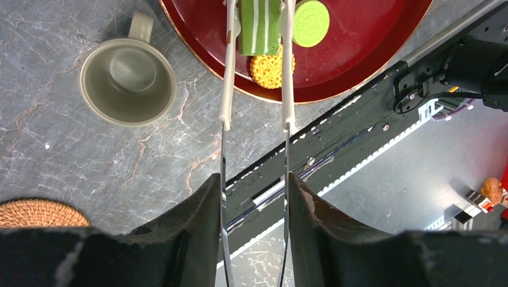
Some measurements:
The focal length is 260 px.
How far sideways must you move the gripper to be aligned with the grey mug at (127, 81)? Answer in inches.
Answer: Looks like 4.5 in left.
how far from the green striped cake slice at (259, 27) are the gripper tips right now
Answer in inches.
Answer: The fingertips are 5.3 in from the green striped cake slice at (259, 27).
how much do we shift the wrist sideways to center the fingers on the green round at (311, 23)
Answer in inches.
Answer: Probably 2.2 in right.
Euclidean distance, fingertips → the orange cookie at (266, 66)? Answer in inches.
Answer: The orange cookie at (266, 66) is 5.9 in away.
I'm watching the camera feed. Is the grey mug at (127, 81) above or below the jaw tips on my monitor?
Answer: The grey mug at (127, 81) appears above the jaw tips in the photo.
